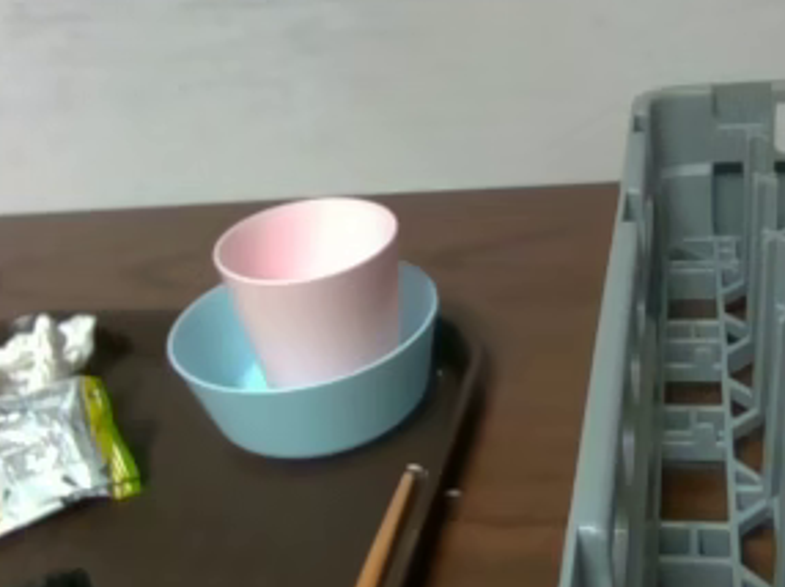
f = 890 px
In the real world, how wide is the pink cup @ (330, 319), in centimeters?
roughly 6.6 centimeters
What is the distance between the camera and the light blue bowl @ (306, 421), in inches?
I'd say 14.2 inches.
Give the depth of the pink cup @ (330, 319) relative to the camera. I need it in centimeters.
Close to 35.0 centimeters.
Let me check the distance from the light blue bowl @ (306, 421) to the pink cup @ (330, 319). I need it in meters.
That's roughly 0.044 meters.
